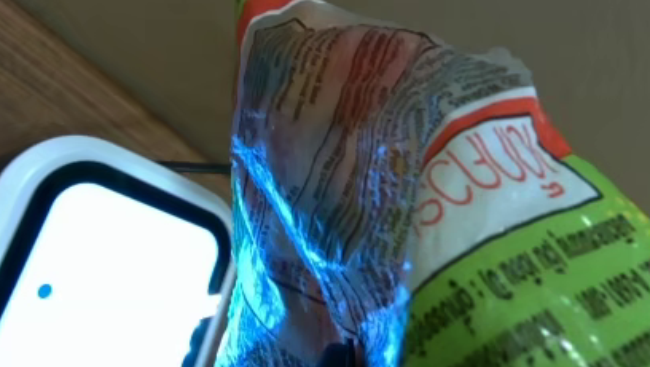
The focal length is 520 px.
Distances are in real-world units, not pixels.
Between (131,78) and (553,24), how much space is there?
8.13 inches

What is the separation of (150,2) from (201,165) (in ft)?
0.34

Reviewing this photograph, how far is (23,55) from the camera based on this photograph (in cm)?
24.5

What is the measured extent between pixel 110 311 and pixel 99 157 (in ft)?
0.16

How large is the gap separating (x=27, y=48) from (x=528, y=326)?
26.1 cm

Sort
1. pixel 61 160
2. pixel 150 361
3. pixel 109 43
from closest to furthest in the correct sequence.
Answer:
1. pixel 61 160
2. pixel 150 361
3. pixel 109 43

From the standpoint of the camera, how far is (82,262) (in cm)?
15.7

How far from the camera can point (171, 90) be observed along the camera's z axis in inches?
10.90

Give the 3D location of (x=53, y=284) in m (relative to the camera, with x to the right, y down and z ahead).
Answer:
(-0.076, 0.028, 0.151)

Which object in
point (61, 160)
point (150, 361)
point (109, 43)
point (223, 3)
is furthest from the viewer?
point (109, 43)

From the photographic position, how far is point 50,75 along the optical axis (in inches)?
9.98

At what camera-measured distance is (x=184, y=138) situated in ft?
1.01

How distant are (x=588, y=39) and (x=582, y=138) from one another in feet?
0.21

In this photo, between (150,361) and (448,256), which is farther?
(150,361)

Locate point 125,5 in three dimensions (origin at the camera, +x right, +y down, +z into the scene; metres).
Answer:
(-0.088, -0.079, 0.235)

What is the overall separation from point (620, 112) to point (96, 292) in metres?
0.23

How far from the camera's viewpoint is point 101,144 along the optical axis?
0.531ft

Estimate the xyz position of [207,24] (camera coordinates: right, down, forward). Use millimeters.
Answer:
(-52, -72, 236)

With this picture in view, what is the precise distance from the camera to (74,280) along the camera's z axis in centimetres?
15.5

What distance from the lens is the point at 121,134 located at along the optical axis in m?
0.28

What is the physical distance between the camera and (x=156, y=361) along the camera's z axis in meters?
0.18

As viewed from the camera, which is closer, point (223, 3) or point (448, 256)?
point (448, 256)

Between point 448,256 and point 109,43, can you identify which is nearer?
point 448,256
